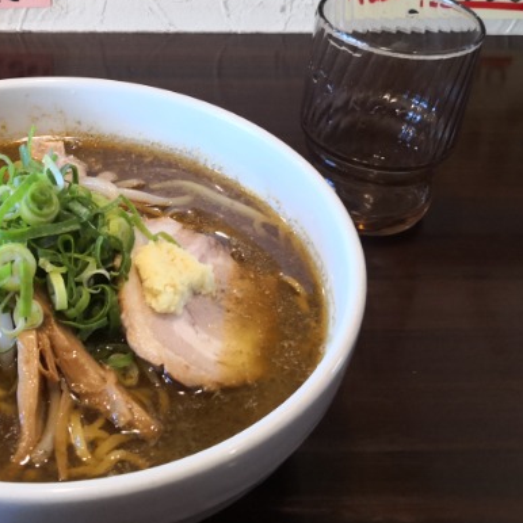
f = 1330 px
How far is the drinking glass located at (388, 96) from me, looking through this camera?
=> 61.6 centimetres
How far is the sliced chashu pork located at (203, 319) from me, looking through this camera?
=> 50.0 centimetres
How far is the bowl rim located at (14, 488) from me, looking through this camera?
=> 40.6 centimetres
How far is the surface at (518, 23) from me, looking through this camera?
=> 73.7 centimetres
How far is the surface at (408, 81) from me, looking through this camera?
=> 60.6 centimetres
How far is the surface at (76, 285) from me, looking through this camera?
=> 49.1 centimetres
